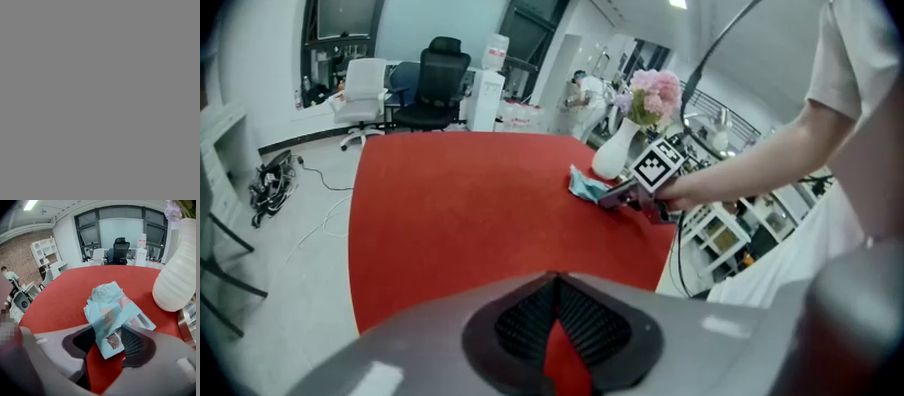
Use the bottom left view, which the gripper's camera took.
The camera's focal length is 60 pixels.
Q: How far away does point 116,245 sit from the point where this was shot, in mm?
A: The distance from the camera to point 116,245 is 1242 millimeters.
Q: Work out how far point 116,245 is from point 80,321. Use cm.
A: The 3D distance between point 116,245 and point 80,321 comes to 198.2 centimeters.
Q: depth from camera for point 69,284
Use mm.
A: In camera coordinates, point 69,284 has a depth of 281 millimeters.
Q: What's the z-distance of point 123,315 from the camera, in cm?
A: The camera sees point 123,315 at a depth of 10.1 centimeters.
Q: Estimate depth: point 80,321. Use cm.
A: The camera is separated from point 80,321 by 13.6 centimeters.
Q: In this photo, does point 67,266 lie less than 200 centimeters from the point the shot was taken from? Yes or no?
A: No.
